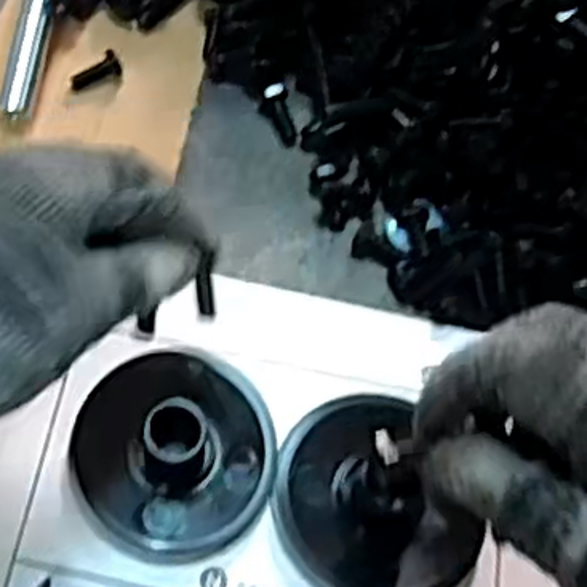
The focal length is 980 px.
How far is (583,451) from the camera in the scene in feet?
0.880

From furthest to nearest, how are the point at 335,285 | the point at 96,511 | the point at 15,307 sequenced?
the point at 335,285 → the point at 96,511 → the point at 15,307

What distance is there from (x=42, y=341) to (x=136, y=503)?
0.342 ft

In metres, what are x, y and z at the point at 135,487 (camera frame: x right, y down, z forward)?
(-0.056, 0.068, 0.351)

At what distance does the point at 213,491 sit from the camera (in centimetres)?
35.3

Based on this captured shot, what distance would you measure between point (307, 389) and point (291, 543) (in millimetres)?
54

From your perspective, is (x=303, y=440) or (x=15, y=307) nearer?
(x=15, y=307)

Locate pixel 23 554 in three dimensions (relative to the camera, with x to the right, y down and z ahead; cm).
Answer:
(-9.2, 8.9, 33.8)

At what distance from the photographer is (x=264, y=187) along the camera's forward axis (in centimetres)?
42.3

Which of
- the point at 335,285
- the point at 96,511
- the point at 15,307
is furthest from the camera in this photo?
the point at 335,285

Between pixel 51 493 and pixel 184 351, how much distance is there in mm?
69

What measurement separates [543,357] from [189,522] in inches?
5.58

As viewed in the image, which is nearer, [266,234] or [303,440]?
[303,440]

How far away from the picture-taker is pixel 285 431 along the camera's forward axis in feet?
1.187

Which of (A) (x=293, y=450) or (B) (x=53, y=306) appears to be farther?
(A) (x=293, y=450)

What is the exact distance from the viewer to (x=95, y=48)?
449 mm

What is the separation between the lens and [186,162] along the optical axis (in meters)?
0.426

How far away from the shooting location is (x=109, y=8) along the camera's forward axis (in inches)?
17.96

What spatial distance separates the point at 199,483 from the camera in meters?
0.353

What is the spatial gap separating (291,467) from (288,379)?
0.032m

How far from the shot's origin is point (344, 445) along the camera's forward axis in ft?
1.191

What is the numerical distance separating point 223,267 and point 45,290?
5.93 inches

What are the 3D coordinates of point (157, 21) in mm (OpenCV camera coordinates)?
(-65, -130, 457)
